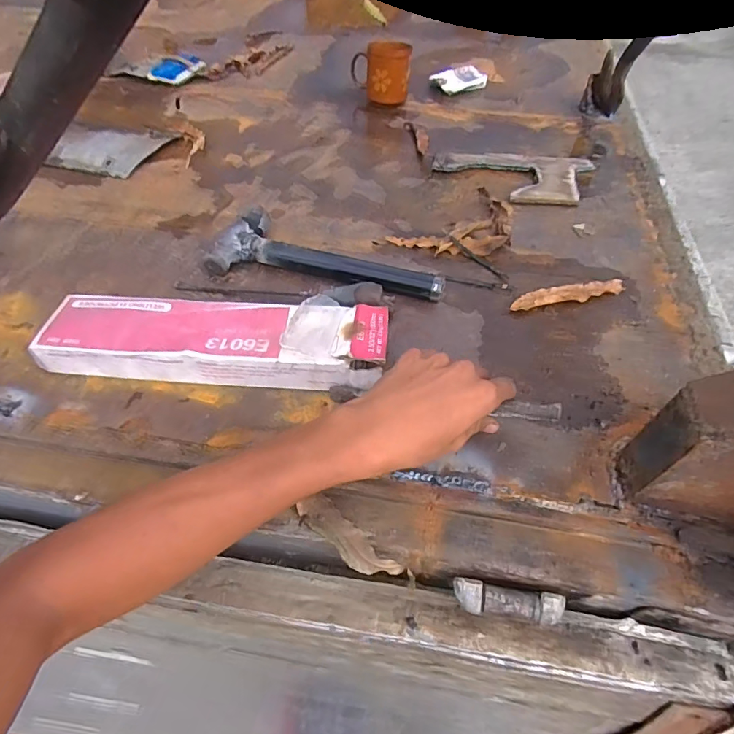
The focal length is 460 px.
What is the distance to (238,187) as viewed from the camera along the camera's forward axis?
2.142 feet

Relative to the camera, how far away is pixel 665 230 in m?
0.61

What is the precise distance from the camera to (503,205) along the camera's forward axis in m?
0.61

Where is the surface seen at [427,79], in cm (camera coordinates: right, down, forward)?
(11.1, -52.4, 84.3)

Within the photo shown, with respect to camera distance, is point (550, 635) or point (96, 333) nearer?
point (550, 635)

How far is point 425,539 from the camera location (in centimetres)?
38.4

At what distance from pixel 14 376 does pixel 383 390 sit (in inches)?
15.04

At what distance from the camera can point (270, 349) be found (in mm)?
430

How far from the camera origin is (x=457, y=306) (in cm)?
50.8

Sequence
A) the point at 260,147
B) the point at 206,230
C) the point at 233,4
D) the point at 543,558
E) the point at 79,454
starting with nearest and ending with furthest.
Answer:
the point at 543,558
the point at 79,454
the point at 206,230
the point at 260,147
the point at 233,4

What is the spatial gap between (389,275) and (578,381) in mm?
222

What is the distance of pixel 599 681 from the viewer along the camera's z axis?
0.36 m

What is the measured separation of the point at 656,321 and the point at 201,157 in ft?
2.13

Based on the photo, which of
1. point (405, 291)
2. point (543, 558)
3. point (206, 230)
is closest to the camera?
point (543, 558)

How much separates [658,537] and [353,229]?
456 millimetres

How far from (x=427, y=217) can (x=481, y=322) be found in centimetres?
19.3

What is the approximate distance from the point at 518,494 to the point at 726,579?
0.17 m

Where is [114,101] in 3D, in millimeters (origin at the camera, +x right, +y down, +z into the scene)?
(-433, -455, 792)

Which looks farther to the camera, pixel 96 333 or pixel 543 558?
pixel 96 333

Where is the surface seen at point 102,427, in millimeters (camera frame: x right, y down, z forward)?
(-241, 56, 422)

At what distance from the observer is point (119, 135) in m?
0.70

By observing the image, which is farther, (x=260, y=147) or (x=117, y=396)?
(x=260, y=147)

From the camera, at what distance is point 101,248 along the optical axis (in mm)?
566
